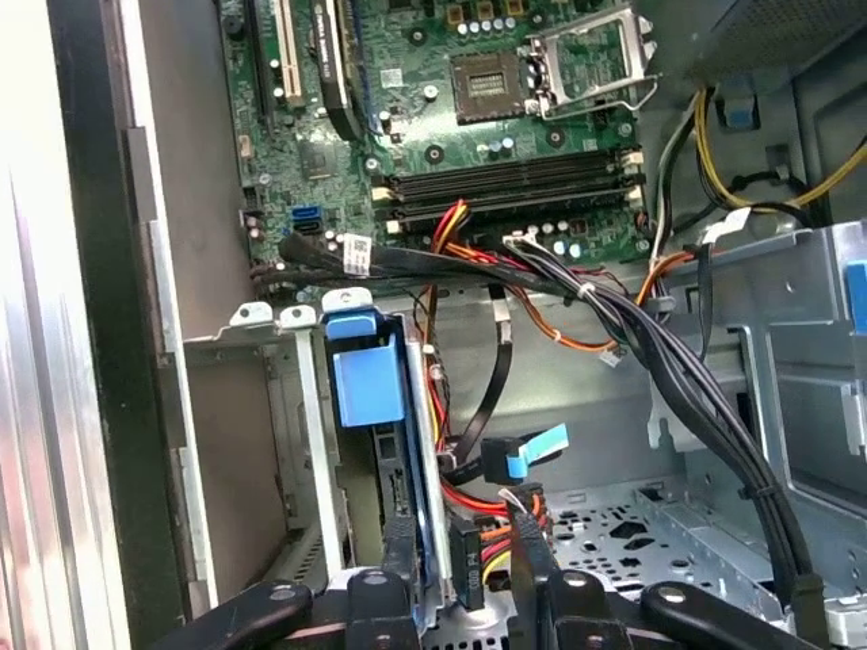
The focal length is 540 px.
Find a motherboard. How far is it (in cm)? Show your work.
Position in the image: (381, 111)
Edge pixels: (236, 134), (635, 132)
Span in pixels = √((635 − 236)² + (134 − 132)²) = 399 px
Physical span ≈ 24.4 cm
Distance from the camera = focal length × physical span ÷ span in pixels = 540 × 24.4 ÷ 399 = 33.0 cm
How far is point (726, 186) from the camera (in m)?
0.337
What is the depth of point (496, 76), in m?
0.329
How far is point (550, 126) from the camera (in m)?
0.329
